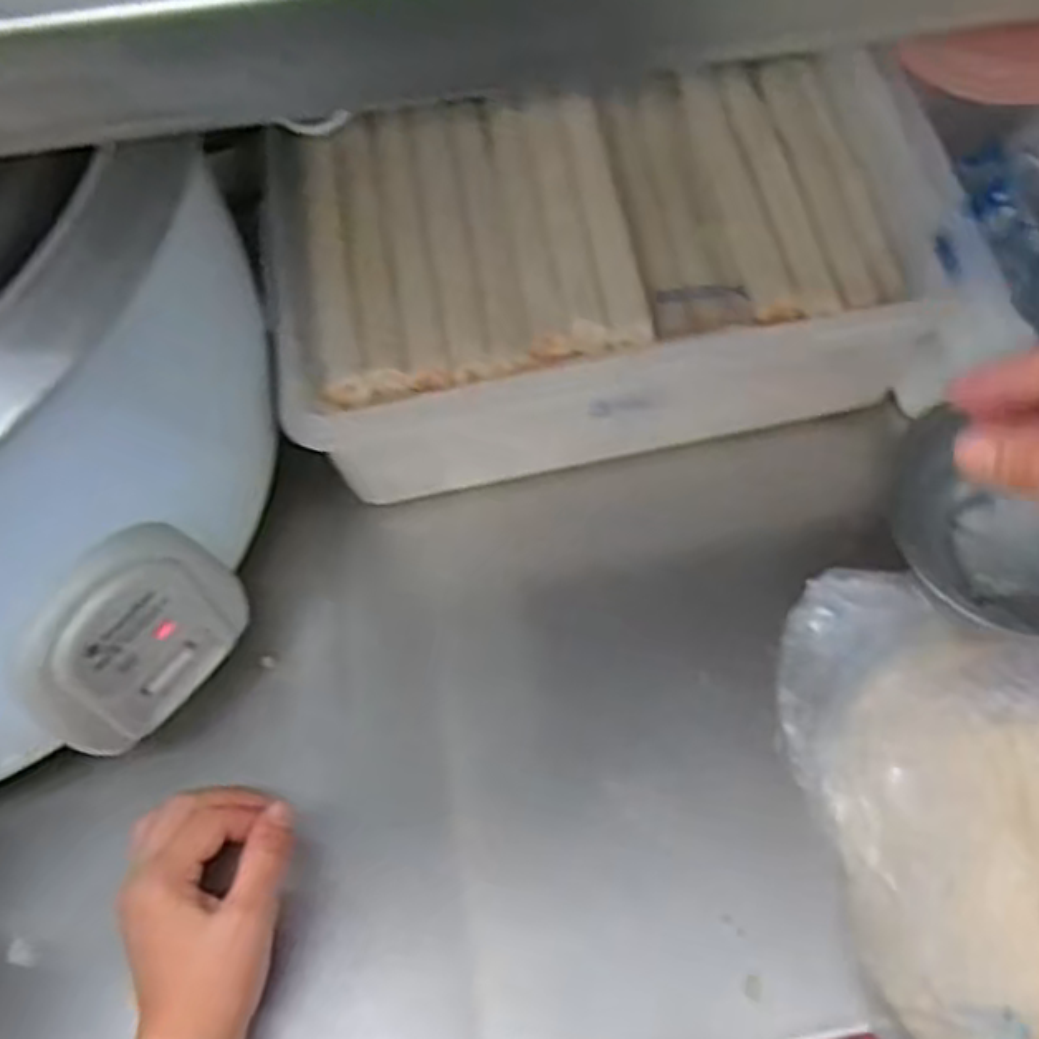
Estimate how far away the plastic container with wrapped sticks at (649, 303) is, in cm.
63.1
